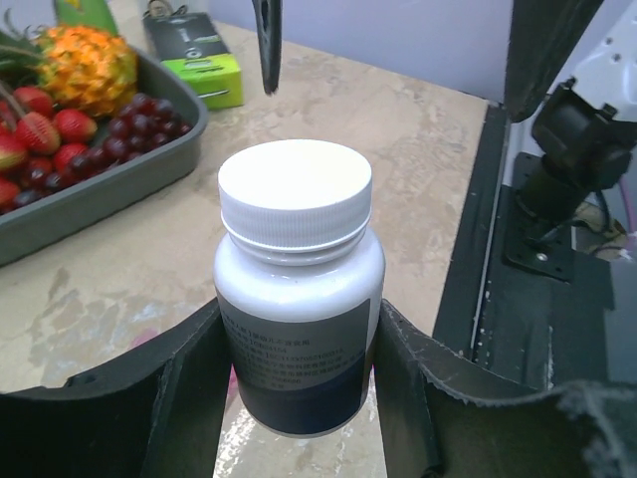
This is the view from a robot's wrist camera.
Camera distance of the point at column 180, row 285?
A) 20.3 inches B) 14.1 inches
B) 14.1 inches
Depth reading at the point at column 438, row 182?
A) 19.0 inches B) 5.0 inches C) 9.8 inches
A) 19.0 inches
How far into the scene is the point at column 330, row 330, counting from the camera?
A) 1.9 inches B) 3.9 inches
B) 3.9 inches
